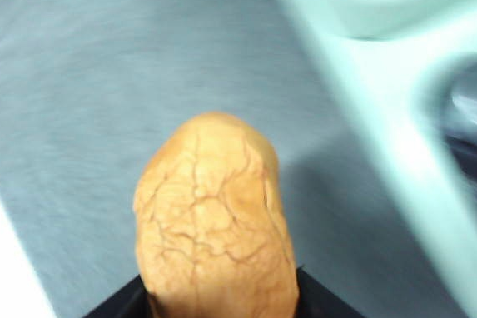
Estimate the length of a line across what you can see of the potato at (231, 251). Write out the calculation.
Actual span ~ 4.3 cm
Edge pixels: (139, 267), (290, 241)
Span in the image = sqrt((290 - 139)**2 + (267 - 241)**2) = 153 px
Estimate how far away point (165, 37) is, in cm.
23.8
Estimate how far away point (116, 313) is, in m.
0.09
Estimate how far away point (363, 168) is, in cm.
22.3
